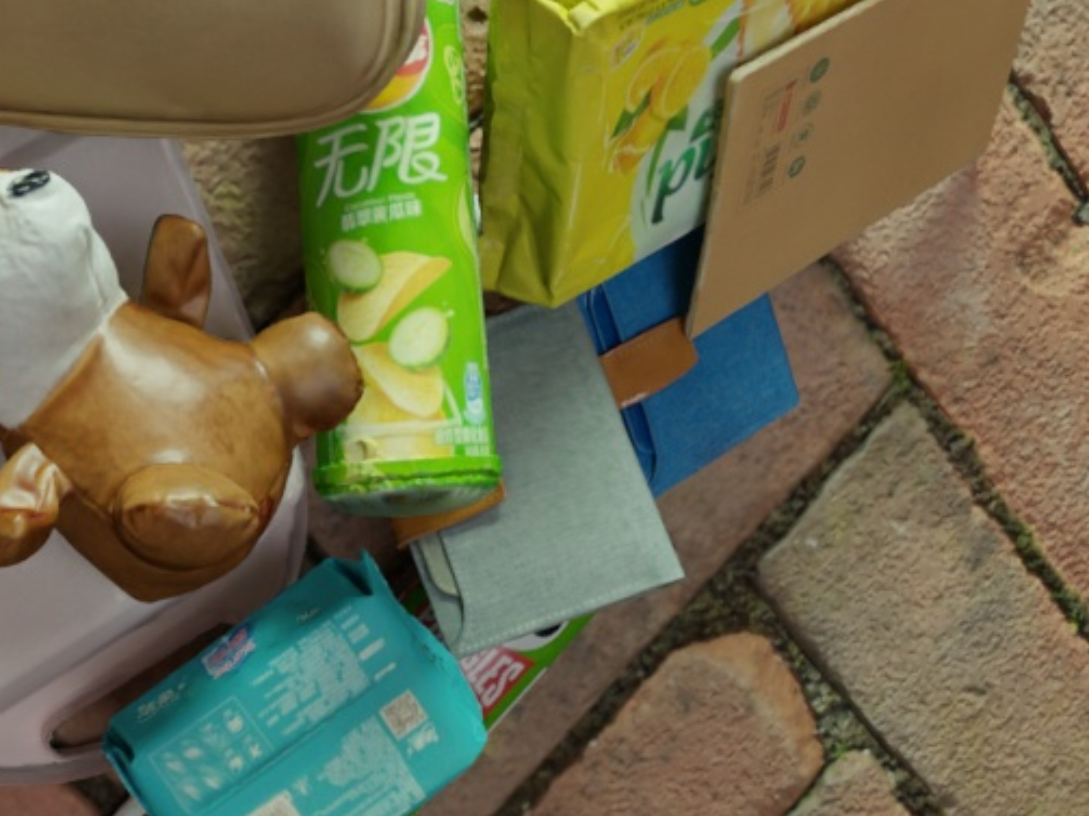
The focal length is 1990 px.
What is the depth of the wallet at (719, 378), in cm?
89.3
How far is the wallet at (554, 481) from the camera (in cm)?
81.9
